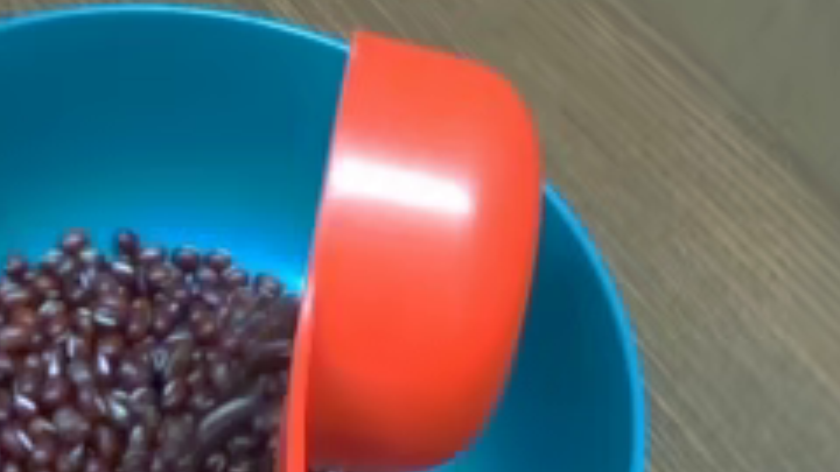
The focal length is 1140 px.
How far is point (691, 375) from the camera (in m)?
0.37
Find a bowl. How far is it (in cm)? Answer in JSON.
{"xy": [120, 117], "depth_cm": 26.5}
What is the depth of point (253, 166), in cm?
27.7
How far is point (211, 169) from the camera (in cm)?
27.9
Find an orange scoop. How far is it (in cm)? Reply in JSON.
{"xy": [425, 239], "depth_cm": 13.9}
